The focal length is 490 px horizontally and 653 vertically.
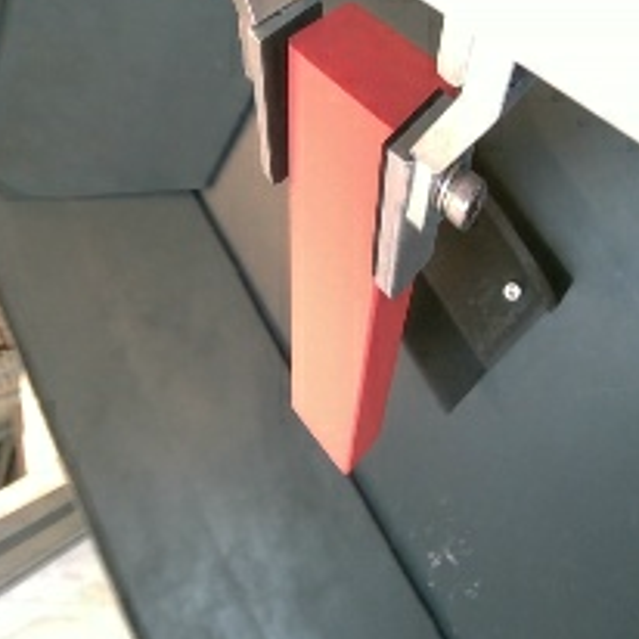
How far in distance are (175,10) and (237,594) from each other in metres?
0.378

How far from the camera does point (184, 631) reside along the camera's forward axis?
40.9 cm

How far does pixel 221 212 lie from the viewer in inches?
19.52

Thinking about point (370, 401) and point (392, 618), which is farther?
point (392, 618)

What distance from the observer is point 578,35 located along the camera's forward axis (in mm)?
65

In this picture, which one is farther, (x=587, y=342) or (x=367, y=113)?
(x=587, y=342)

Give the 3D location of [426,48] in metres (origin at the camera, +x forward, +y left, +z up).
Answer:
(0.360, -0.081, 0.154)

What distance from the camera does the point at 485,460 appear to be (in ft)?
1.252

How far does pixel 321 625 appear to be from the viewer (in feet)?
1.357

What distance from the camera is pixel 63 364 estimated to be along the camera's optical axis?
0.459 m

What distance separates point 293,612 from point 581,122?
359 millimetres

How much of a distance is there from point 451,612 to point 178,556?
238mm

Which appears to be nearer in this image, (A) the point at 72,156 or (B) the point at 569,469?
(B) the point at 569,469

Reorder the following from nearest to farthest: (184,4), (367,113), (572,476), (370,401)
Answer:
1. (367,113)
2. (370,401)
3. (572,476)
4. (184,4)

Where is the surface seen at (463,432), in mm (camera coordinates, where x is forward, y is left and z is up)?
(388, -115, -68)

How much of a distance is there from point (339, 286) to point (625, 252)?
0.808 ft

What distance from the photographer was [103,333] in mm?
468

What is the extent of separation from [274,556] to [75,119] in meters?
0.358

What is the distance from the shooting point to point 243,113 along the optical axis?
0.461m

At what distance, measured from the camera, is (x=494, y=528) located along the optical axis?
385 mm

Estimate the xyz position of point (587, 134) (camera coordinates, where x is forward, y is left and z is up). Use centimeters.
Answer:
(31.2, -17.6, 9.1)

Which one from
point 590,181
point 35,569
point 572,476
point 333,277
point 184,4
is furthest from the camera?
point 35,569

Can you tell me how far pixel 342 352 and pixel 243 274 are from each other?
1.081ft
